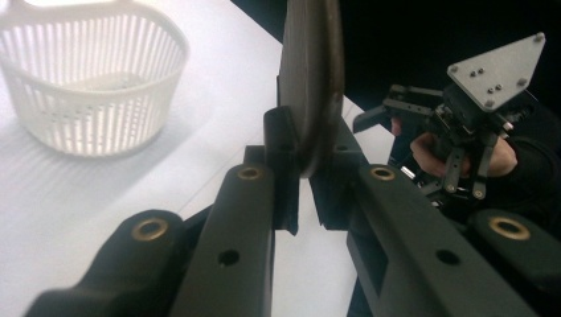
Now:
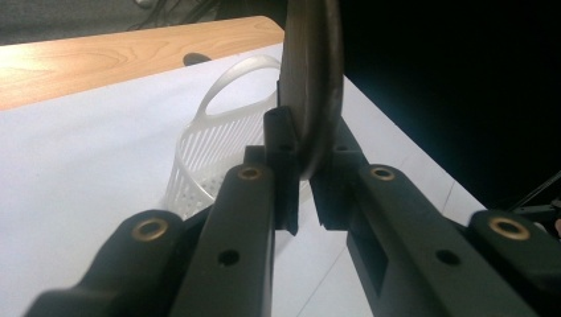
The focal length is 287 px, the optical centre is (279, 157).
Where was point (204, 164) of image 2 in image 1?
[67, 81]
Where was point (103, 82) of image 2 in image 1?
out of view
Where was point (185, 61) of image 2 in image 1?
out of view
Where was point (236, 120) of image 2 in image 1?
[81, 23]
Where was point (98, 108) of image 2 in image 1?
out of view
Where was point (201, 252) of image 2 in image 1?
on the gripper
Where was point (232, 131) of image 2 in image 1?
[83, 38]
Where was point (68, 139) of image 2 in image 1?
out of view
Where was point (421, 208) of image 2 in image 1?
on the gripper
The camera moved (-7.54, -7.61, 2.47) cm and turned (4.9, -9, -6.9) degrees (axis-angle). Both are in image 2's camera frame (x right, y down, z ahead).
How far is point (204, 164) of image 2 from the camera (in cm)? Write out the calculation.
Match in image 1: (67, 81)
Lens distortion: small
With the camera's turn undone = (67, 81) rotated by (-4.9, 9, 6.9) degrees = (141, 93)
Disparity in y = 93 - 164 = -71 px
Pixels from centre = 93 - 157 = -64 px
Depth = (focal length × move down - pixels from centre × move ahead) / disparity = (287 × (-7.61) - (-64) × 2.47) / (-71) = (-2184.07 - (-158.08)) / (-71) = -2025.99 / (-71) = 28.5 cm
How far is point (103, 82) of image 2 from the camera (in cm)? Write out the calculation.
Match in image 1: out of view, so can't triangulate
Depth by eye ≈ 32.2 cm
